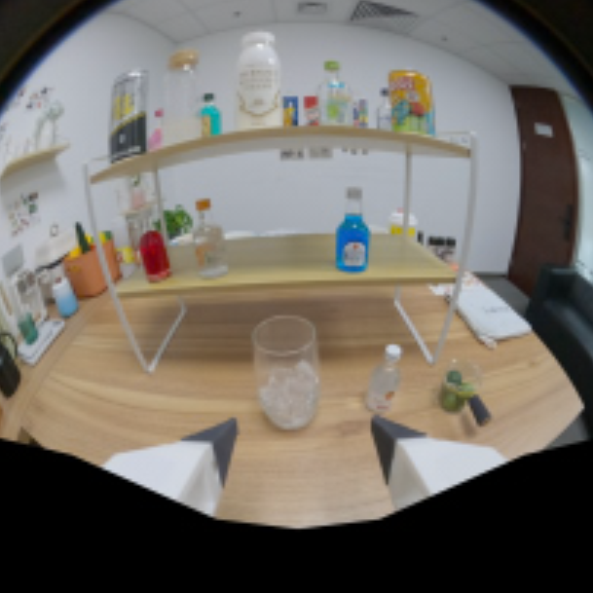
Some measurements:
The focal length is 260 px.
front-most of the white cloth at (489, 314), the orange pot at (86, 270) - the white cloth
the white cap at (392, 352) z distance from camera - 26.2 cm
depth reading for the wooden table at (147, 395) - 32.8 cm
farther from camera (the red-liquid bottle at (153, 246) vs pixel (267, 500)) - the red-liquid bottle at (153, 246)
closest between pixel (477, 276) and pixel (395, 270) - pixel (395, 270)
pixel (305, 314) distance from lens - 51.7 cm
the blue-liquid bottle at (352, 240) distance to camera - 28.3 cm
